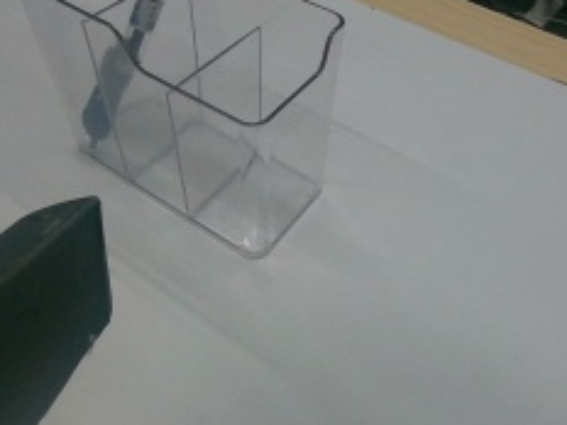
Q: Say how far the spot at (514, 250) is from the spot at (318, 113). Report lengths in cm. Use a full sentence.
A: From the spot at (514, 250) to the spot at (318, 113) it is 12.3cm.
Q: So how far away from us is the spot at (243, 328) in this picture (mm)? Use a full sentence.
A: The spot at (243, 328) sits 233mm from the camera.
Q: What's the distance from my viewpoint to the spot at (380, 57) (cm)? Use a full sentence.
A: Relative to the camera, the spot at (380, 57) sits at a depth of 35.6cm.
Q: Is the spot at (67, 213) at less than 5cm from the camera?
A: No
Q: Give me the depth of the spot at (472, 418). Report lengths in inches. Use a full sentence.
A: Relative to the camera, the spot at (472, 418) sits at a depth of 8.3in.
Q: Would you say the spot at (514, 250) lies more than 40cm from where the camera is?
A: No
